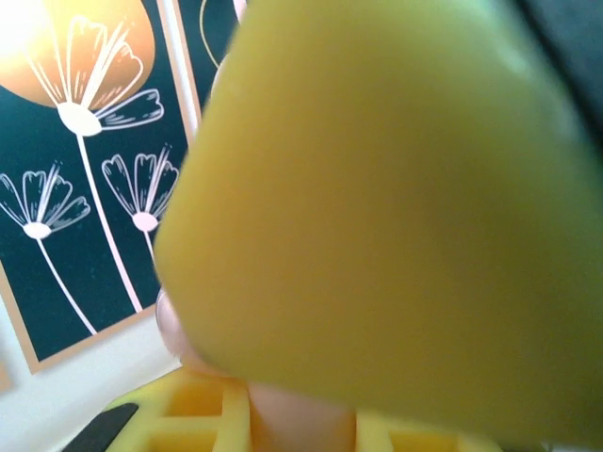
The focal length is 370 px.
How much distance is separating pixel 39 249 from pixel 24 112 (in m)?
0.17

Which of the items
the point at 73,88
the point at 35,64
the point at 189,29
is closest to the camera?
the point at 35,64

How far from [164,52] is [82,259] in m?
0.36

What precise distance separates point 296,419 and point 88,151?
1.855 ft

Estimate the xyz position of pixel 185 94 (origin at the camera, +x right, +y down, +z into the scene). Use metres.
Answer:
(-0.199, -0.232, 0.646)

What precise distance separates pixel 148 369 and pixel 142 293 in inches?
4.92

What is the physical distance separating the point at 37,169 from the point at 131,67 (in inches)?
8.30

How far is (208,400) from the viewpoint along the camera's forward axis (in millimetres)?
68

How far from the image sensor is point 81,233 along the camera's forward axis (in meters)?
0.52

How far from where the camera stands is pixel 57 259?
0.49 metres

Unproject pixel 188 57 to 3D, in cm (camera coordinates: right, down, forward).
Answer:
(-19.4, -29.9, 64.9)

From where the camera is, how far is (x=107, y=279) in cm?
54.6

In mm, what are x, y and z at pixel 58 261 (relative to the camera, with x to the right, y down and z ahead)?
(-322, 44, 494)

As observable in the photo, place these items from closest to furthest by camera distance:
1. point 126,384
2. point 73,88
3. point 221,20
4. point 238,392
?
point 238,392 → point 73,88 → point 126,384 → point 221,20

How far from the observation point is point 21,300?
1.513ft

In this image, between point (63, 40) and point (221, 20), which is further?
point (221, 20)

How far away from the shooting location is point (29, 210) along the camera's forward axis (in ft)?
1.53

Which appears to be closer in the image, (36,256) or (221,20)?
(36,256)

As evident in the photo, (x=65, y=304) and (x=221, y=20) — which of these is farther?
(x=221, y=20)

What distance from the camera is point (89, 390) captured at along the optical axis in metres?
0.53

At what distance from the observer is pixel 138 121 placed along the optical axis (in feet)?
1.90

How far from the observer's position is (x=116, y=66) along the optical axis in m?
0.55

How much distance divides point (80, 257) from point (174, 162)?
214mm
